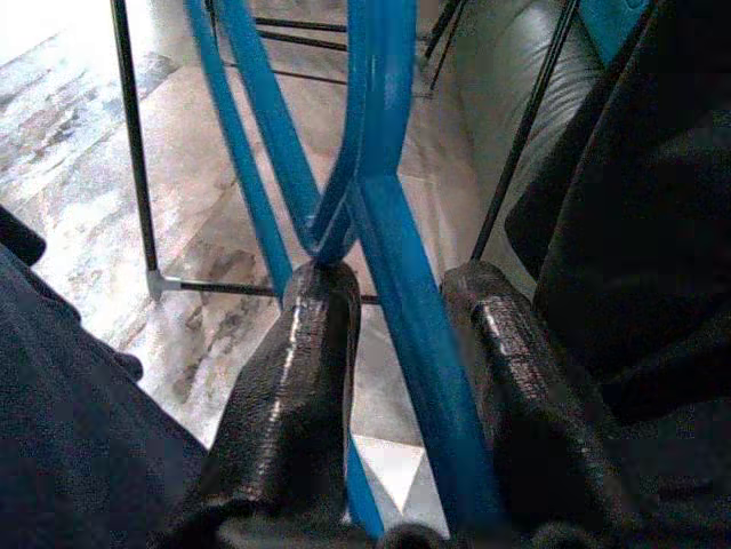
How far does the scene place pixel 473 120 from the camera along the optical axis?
884mm

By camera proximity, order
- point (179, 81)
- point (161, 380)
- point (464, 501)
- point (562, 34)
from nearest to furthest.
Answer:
point (464, 501), point (562, 34), point (161, 380), point (179, 81)

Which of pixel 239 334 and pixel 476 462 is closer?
pixel 476 462

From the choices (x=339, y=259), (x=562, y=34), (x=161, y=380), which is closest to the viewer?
(x=339, y=259)

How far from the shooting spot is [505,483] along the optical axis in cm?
6.5

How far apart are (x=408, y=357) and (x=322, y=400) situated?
0.019 metres

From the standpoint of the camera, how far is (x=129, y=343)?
73.6 centimetres

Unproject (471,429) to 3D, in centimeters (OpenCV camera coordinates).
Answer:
(1.6, 2.4, 6.9)

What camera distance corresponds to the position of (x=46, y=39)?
106.0 centimetres

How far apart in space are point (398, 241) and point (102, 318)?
31.64 inches

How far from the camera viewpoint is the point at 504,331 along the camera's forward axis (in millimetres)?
71

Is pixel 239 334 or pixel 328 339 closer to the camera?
pixel 328 339

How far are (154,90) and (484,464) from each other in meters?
1.165

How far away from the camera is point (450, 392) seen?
0.071 metres

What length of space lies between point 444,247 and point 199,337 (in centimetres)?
48.5

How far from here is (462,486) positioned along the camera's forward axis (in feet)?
0.219

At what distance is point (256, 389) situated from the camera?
0.202 ft

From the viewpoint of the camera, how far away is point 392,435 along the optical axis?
2.399 feet

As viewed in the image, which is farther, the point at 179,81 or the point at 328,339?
the point at 179,81

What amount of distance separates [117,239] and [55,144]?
0.888 ft

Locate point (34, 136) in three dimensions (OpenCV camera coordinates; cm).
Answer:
(-65.5, -26.5, 91.7)

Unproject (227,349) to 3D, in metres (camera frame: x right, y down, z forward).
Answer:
(-0.225, 0.130, 0.759)
